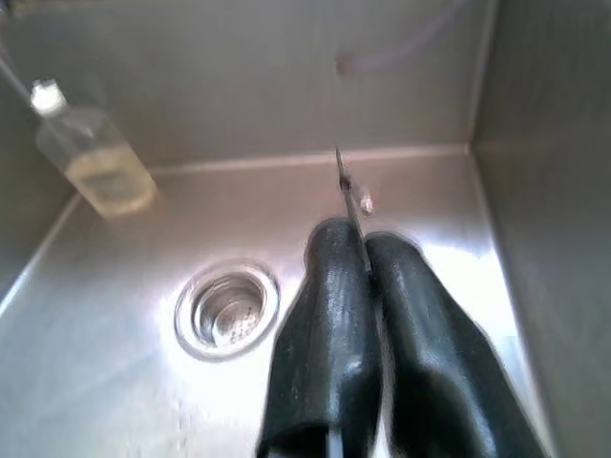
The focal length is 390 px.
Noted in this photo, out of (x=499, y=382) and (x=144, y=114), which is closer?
(x=499, y=382)

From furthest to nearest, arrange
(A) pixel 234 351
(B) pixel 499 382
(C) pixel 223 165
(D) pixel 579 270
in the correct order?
(C) pixel 223 165 > (A) pixel 234 351 > (D) pixel 579 270 > (B) pixel 499 382

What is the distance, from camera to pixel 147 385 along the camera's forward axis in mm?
342

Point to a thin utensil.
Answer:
[346, 186]

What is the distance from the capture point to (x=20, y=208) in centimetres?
43.6

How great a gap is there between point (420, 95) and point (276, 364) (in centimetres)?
38.1

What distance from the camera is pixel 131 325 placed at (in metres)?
0.38

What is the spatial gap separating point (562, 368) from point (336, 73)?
12.10 inches

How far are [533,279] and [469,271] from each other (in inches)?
2.81

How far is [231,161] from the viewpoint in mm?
489

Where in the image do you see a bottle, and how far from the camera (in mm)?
[94,157], 420 mm

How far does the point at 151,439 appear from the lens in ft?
1.03

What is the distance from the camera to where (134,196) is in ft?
1.54

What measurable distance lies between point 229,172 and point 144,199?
0.361ft

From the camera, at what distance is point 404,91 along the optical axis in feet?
1.27

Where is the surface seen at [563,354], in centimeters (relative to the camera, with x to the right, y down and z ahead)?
(16.0, 8.2, 23.8)

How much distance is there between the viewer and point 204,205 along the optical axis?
46.7cm

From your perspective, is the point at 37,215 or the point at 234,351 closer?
the point at 234,351

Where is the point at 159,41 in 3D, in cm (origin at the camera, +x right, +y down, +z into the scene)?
(-14.3, -17.7, 37.7)
